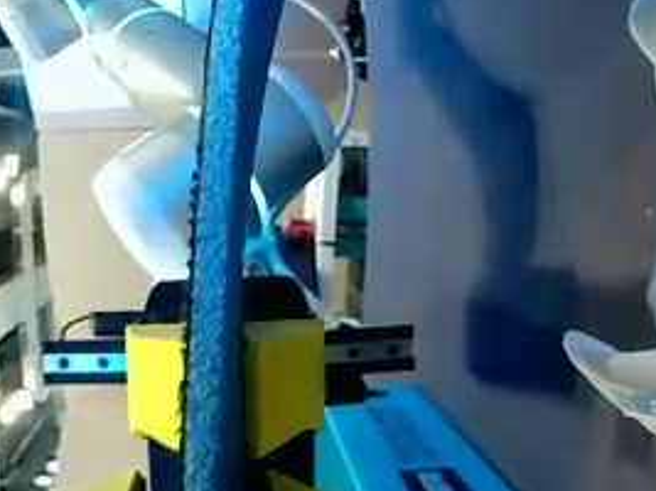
Between the surface at (477, 433) and the surface at (84, 62), which is nearer the lens?

surface at (477, 433)

Say which is nearer to the lens: the surface at (367, 13) or the surface at (418, 136).

surface at (418, 136)

How far does the camera sit from the surface at (183, 114)? (Unit: meters)

0.365

